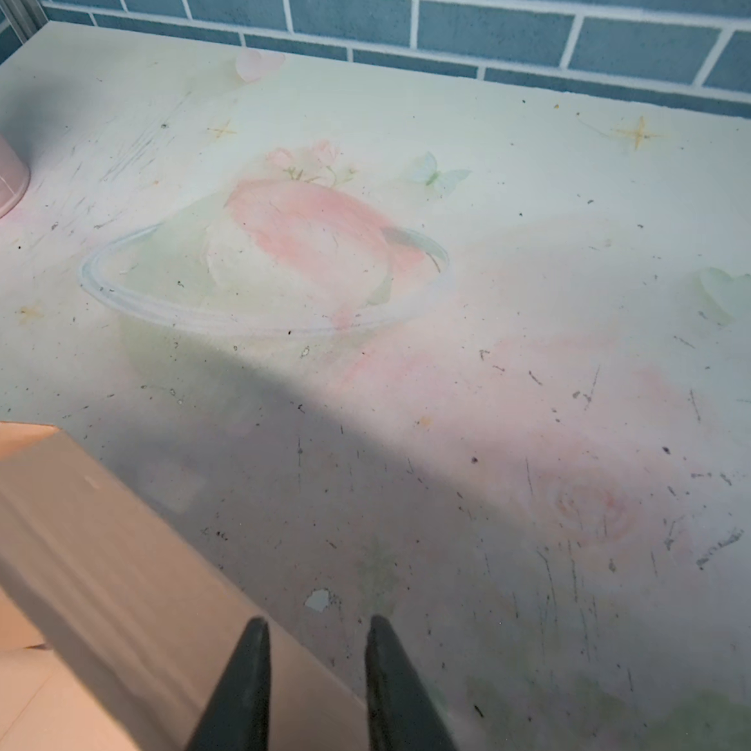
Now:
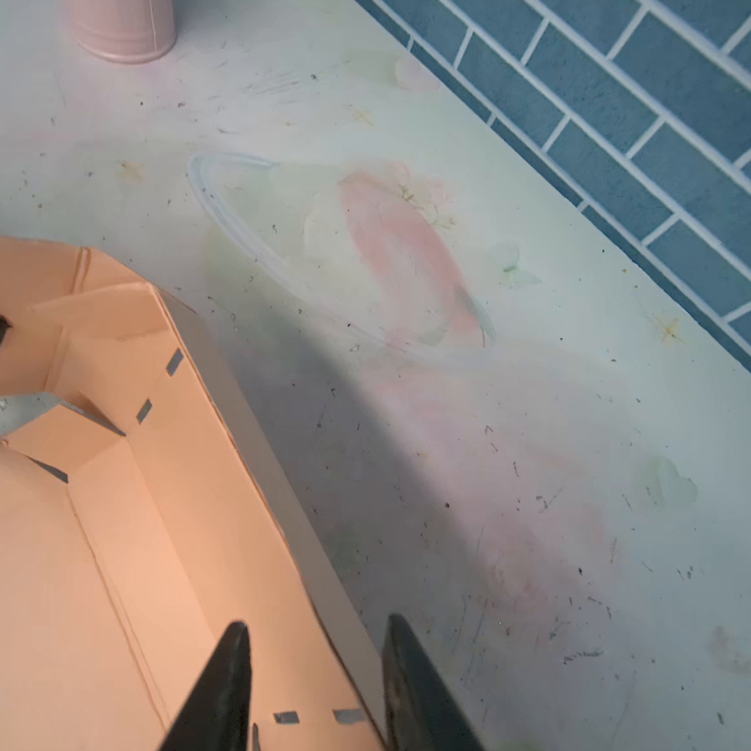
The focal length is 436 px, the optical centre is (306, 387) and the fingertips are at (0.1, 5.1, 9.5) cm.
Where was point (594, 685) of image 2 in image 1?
out of view
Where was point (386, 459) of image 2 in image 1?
[385, 447]
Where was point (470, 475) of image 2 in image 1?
[486, 413]
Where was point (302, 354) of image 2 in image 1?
[255, 388]
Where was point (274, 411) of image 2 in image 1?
[250, 462]
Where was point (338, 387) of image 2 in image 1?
[303, 401]
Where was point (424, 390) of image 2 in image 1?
[395, 352]
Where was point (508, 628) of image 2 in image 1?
[610, 563]
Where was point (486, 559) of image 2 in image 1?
[547, 495]
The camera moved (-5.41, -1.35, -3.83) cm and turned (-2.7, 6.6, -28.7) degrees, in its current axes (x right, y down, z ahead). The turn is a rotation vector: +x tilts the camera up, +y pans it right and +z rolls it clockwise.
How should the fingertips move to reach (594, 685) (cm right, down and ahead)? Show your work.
Match in image 1: out of view, so can't triangulate
Depth by eye ≈ 26.4 cm
Right of the camera ≈ 17.5 cm
Down from the camera ≈ 16.9 cm
Offset = (right, down, depth) - fingertips = (17.5, 16.9, 26.4) - (0.1, 5.1, 9.5) = (17.4, 11.8, 16.9) cm
Would closing now pinch that exact spot? no
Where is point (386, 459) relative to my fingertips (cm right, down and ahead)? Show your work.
Match in image 1: (385, 447)
Lens distortion: small
With the camera's turn undone = (385, 447) rotated by (2.7, -6.6, 28.7) degrees = (303, 444)
Shift in x = 303 - 386 = -83 px
Pixels from centre = 303 - 306 = -3 px
Depth = (focal length * move right - pixels from centre * move ahead) / shift = (436 * (-5.41) - (-3) * (-3.83)) / (-83) = (-2358.76 - 11.49) / (-83) = -2370.25 / (-83) = 28.6 cm
Right of the camera ≈ 5.2 cm
Down from the camera ≈ 4.4 cm
Offset = (right, down, depth) - fingertips = (5.2, 4.4, 28.6) - (0.1, 5.1, 9.5) = (5.1, -0.7, 19.1) cm
Would closing now pinch that exact spot? no
